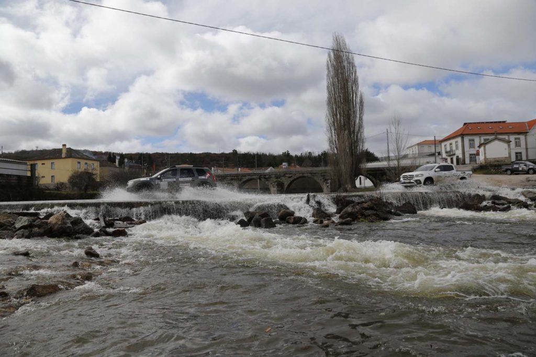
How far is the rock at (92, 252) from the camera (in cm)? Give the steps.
Edge pixels: (87, 246), (99, 258)
Actual span ≈ 36.9 cm
Span in pixels = √((99 − 87)² + (258 − 246)²) = 17 px
Focal length ≈ 350 px
Depth = focal length × actual span ÷ span in pixels = 350 × 36.9 ÷ 17 = 759.7 cm
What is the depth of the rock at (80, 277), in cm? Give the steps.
Edge pixels: (71, 275), (93, 277)
Actual span ≈ 36.8 cm
Span in pixels = √((93 − 71)² + (277 − 275)²) = 22 px
Depth = focal length × actual span ÷ span in pixels = 350 × 36.8 ÷ 22 = 585.5 cm
